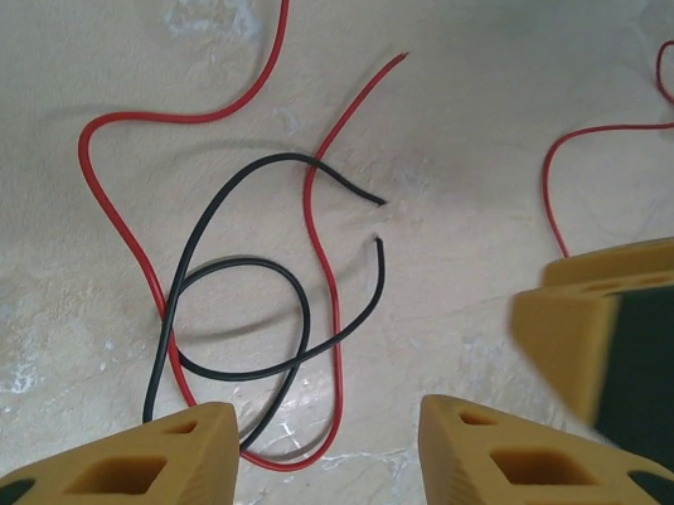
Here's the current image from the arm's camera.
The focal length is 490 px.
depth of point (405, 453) 26.2 centimetres
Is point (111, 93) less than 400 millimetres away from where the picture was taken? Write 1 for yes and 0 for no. 1
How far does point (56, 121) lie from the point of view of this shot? 16.7 centimetres
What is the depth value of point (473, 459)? 6.9 centimetres
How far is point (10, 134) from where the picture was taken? 16.0 centimetres
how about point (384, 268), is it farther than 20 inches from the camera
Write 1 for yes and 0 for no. 0
